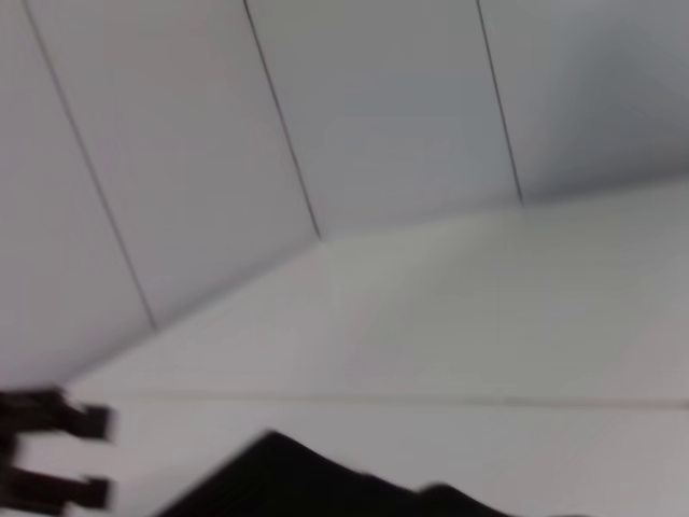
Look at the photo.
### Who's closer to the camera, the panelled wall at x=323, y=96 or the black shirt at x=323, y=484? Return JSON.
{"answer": "black shirt"}

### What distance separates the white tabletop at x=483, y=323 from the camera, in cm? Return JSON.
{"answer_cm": 62.4}

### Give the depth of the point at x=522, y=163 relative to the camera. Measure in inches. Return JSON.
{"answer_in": 38.1}

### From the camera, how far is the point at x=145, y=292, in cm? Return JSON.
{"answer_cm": 92.8}

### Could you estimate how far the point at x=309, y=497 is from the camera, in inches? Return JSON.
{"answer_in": 15.7}

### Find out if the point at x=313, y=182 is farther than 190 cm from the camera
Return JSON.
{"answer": false}

